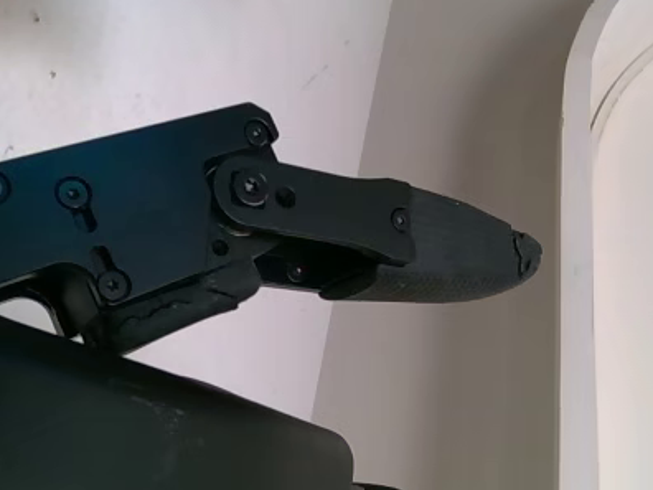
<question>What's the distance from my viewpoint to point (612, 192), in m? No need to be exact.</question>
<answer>About 1.00 meters.</answer>
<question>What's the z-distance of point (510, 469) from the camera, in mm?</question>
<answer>About 796 millimeters.</answer>
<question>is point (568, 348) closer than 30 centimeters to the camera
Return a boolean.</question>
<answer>False</answer>
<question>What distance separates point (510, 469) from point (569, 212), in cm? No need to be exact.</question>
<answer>About 32 centimeters.</answer>
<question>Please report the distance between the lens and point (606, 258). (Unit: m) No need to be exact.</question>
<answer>About 0.95 meters.</answer>
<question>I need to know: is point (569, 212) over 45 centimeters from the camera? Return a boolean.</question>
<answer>True</answer>
